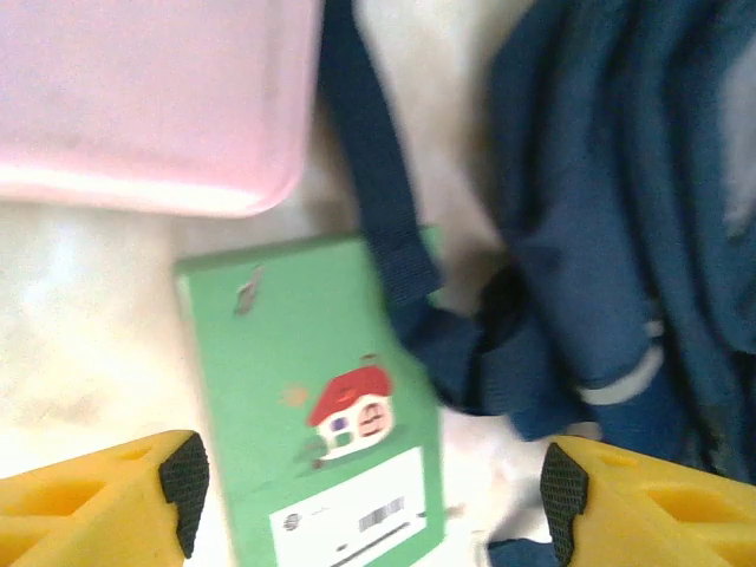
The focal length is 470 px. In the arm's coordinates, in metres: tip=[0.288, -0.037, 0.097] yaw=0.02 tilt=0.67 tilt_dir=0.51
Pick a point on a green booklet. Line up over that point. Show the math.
Green booklet: pixel (295, 389)
Going straight down, the gripper lands at: (257, 369)
Error right in the picture ≈ 0.014 m
Error up in the picture ≈ -0.009 m
Picture right, in the arm's axes = (cos(yaw), sin(yaw)) = (cos(0.02), sin(0.02)) = (1.000, 0.020)
Picture up, in the arm's axes = (-sin(yaw), cos(yaw)) = (-0.020, 1.000)
Move = error right * picture right + error up * picture up = 0.014 * (1.000, 0.020) + (-0.009) * (-0.020, 1.000) = (0.014, -0.009) m
Goal = tip + move = (0.288, -0.037) + (0.014, -0.009) = (0.302, -0.046) m
Length of the move = sqrt(0.014^2 + (-0.009)^2) = 0.017 m
Lined up before the move (within 0.02 m)? 0.017 < 0.02, so yes
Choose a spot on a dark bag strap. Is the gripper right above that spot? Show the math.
Dark bag strap: pixel (373, 201)
Going straight down, the gripper lands at: (257, 369)
Error right in the picture ≈ 0.041 m
Error up in the picture ≈ 0.053 m
Picture right, in the arm's axes = (cos(yaw), sin(yaw)) = (cos(0.02), sin(0.02)) = (1.000, 0.020)
Picture up, in the arm's axes = (-sin(yaw), cos(yaw)) = (-0.020, 1.000)
Move = error right * picture right + error up * picture up = 0.041 * (1.000, 0.020) + 0.053 * (-0.020, 1.000) = (0.040, 0.054) m
Goal = tip + move = (0.288, -0.037) + (0.040, 0.054) = (0.328, 0.017) m
Length of the move = sqrt(0.040^2 + 0.054^2) = 0.067 m
Lined up (within 0.02 m)? 0.067 >= 0.02, so no
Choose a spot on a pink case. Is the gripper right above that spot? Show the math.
Pink case: pixel (142, 96)
Going straight down, the gripper lands at: (257, 369)
Error right in the picture ≈ -0.031 m
Error up in the picture ≈ 0.075 m
Picture right, in the arm's axes = (cos(yaw), sin(yaw)) = (cos(0.02), sin(0.02)) = (1.000, 0.020)
Picture up, in the arm's axes = (-sin(yaw), cos(yaw)) = (-0.020, 1.000)
Move = error right * picture right + error up * picture up = -0.031 * (1.000, 0.020) + 0.075 * (-0.020, 1.000) = (-0.033, 0.074) m
Goal = tip + move = (0.288, -0.037) + (-0.033, 0.074) = (0.255, 0.037) m
Length of the move = sqrt((-0.033)^2 + 0.074^2) = 0.081 m
Lined up (within 0.02 m)? 0.081 >= 0.02, so no
